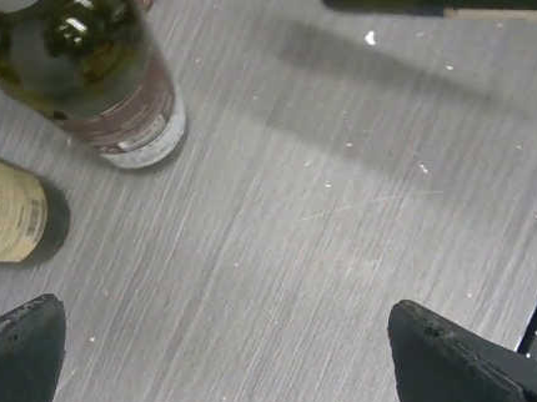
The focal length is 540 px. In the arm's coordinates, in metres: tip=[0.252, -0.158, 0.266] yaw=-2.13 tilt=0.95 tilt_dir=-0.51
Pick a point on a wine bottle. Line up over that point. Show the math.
Wine bottle: at (59, 26)
Spot straight below the gripper: (252, 293)
Offset right in the image ~ -0.067 m
Offset up in the image ~ 0.105 m
Image right, in the arm's axes = (cos(yaw), sin(yaw)) = (cos(-2.13), sin(-2.13)) = (-0.531, -0.848)
Image up, in the arm's axes = (-sin(yaw), cos(yaw)) = (0.848, -0.531)
Move = offset right * image right + offset up * image up = -0.067 * (-0.531, -0.848) + 0.105 * (0.848, -0.531) = (0.125, 0.001) m
Target = tip + move = (0.252, -0.158) + (0.125, 0.001) = (0.377, -0.157) m
Distance to move = sqrt(0.125**2 + 0.001**2) = 0.125 m
Already lined up (within 0.02 m)? 0.125 >= 0.02, so no
